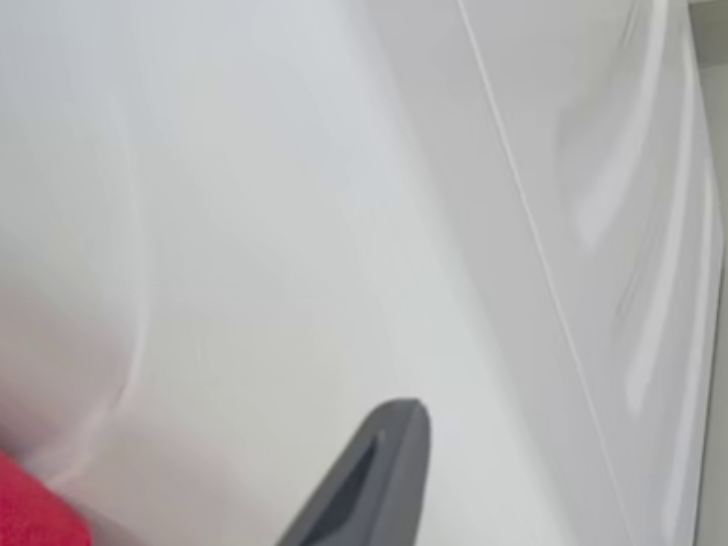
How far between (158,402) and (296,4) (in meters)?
0.15

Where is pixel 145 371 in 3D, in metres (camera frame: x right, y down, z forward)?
(-0.063, 0.030, 0.296)

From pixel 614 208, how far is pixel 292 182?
0.17 metres

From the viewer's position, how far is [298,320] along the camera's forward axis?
25.5cm

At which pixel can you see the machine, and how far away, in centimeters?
(225, 169), 23.0 centimeters

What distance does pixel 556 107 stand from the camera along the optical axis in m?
0.30

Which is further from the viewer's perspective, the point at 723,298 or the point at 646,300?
the point at 723,298

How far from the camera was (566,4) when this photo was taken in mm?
311

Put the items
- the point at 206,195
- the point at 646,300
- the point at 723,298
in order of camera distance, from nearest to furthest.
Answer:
the point at 206,195
the point at 646,300
the point at 723,298

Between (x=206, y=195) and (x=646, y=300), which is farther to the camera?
(x=646, y=300)

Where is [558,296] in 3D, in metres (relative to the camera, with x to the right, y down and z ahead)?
(0.062, 0.008, 0.287)

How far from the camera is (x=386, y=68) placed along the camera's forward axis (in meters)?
0.20

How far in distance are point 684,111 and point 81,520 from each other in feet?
1.21

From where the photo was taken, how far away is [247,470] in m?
0.31

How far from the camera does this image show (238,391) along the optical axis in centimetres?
28.7

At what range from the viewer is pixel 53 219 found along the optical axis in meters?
0.29

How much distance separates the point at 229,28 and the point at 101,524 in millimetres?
231

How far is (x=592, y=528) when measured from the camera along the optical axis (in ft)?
0.99
